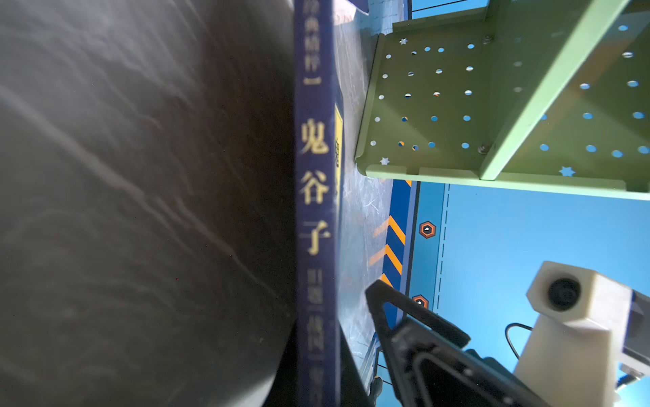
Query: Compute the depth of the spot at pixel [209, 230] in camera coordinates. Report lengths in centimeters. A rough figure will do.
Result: The camera is 8 centimeters from the spot at pixel [209, 230].
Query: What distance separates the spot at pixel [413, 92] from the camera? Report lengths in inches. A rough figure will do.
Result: 10 inches or so.
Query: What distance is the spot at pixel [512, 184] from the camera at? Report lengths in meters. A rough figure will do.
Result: Roughly 0.20 meters from the viewpoint.
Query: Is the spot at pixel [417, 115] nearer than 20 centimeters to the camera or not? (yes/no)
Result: no
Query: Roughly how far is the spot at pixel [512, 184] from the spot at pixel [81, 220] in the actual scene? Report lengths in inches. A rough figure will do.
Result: Roughly 10 inches.
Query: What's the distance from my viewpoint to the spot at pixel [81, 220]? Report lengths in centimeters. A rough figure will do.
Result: About 5 centimeters from the camera.
